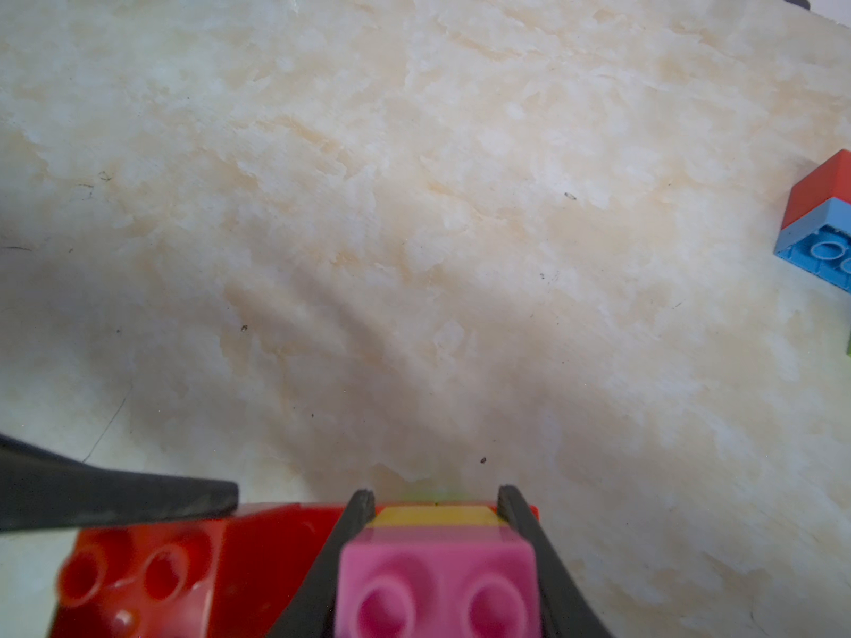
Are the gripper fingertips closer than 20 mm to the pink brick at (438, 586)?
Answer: No.
